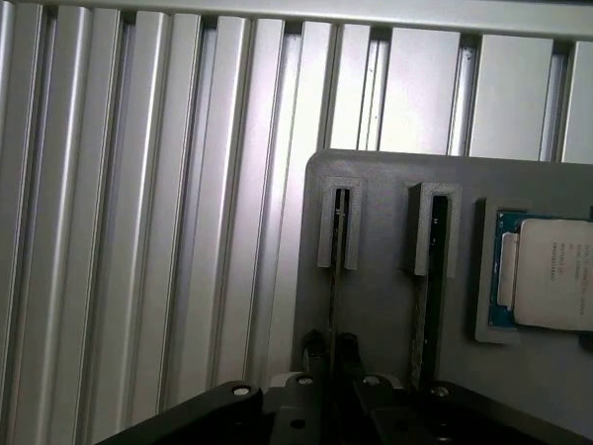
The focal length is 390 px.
i need the depth for the processor chip seen at (560,273)
In cm, please.
Answer: 14.9 centimeters
I want to know how far the grey holder seen at (387,308) is from the camera. In cm, please.
Answer: 16.8 centimeters
Estimate how far from the lens the ram seen at (333,277) is. In cm, please.
Answer: 16.3 centimeters
Say whether the surface at (371,142) is located less than 30 centimeters from the camera that shot this.
Answer: yes
What's the distance to the surface at (147,348) from the camera position, in cm?
Answer: 18.1 centimeters
Camera distance of the surface at (93,35), in cm?
Answer: 18.9 centimeters
Need depth of the surface at (217,370) from the camera. In cm, please.
Answer: 17.9 centimeters
